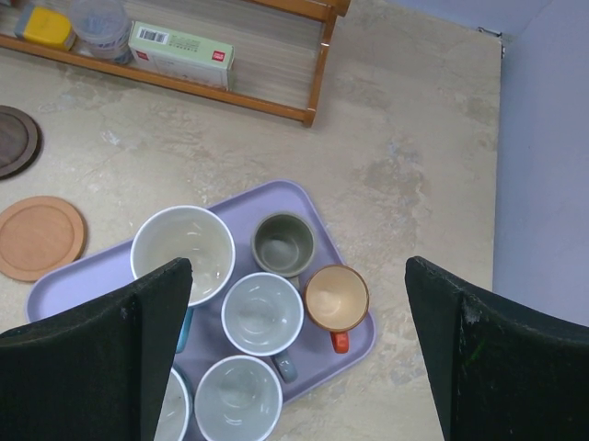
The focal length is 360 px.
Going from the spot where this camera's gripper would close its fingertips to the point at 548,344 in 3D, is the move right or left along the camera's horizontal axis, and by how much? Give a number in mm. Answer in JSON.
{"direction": "right", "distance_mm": 45}

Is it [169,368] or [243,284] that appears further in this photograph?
[243,284]

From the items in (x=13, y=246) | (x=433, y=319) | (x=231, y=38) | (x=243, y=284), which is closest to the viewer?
(x=433, y=319)

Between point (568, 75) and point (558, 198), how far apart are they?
16.2cm

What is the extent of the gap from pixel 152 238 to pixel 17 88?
0.288m

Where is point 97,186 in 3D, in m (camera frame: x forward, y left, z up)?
(0.398, 0.226, 0.044)

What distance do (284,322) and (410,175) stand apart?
0.843ft

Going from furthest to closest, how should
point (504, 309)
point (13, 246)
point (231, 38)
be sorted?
1. point (231, 38)
2. point (13, 246)
3. point (504, 309)

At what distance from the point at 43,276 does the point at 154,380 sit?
0.320 m

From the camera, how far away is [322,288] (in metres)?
0.362

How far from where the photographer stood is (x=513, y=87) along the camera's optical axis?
546 millimetres

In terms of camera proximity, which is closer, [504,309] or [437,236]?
[504,309]

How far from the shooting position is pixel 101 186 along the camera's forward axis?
0.398 metres

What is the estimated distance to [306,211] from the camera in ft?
1.401

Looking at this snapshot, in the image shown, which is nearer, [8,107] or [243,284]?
[243,284]

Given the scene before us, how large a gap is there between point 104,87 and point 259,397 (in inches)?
15.54

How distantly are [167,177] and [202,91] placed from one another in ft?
0.370

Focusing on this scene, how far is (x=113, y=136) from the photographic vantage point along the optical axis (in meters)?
0.417

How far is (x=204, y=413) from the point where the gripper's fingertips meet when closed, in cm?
20.0

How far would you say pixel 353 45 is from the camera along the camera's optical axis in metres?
0.516

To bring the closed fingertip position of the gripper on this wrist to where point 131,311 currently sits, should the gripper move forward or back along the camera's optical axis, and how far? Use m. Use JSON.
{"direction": "back", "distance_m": 0.053}

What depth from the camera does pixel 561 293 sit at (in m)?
0.388

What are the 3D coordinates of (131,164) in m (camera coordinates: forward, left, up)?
(0.411, 0.194, 0.069)

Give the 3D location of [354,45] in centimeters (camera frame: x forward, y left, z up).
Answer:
(51.6, -7.8, 25.9)

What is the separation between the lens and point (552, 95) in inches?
18.48

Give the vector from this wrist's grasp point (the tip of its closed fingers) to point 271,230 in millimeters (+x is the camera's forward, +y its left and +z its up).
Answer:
(238, 30, 11)

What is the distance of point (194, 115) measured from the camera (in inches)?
17.40
